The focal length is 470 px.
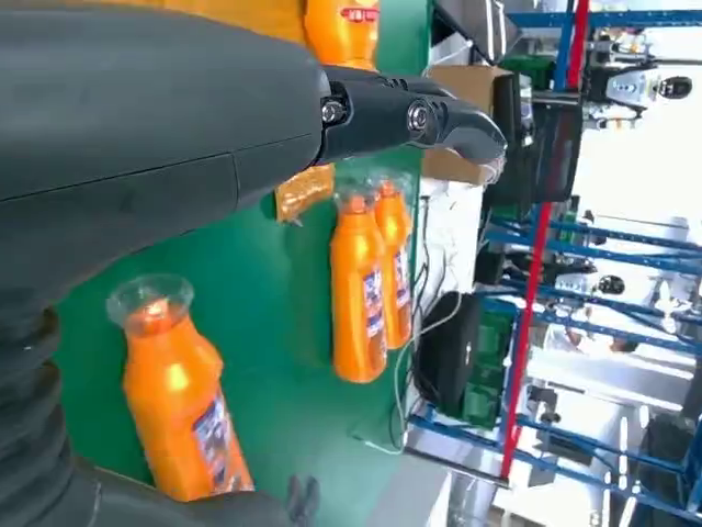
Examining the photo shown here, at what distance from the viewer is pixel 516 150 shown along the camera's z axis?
86.8 centimetres

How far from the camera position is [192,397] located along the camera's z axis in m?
0.388

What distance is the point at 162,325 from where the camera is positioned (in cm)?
37.7

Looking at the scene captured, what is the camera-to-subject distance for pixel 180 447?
1.285ft

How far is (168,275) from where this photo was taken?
417 millimetres
